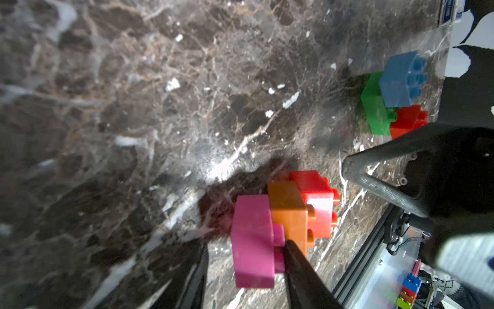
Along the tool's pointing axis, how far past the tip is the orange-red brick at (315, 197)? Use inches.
0.8 inches
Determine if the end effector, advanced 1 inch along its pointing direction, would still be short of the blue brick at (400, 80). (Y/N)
Y
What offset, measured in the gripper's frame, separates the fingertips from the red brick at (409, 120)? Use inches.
7.1 inches to the right / 1.2 inches up / 4.6 inches forward
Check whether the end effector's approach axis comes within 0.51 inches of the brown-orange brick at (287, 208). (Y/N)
N
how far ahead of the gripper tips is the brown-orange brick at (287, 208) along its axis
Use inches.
0.3 inches
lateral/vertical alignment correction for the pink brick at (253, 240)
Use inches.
0.2 inches to the right / 0.7 inches up
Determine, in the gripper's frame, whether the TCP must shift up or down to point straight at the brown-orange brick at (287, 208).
up
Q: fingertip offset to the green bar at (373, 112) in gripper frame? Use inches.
5.7 inches to the right / 1.4 inches up / 4.9 inches forward
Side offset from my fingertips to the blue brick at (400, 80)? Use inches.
5.3 inches to the right
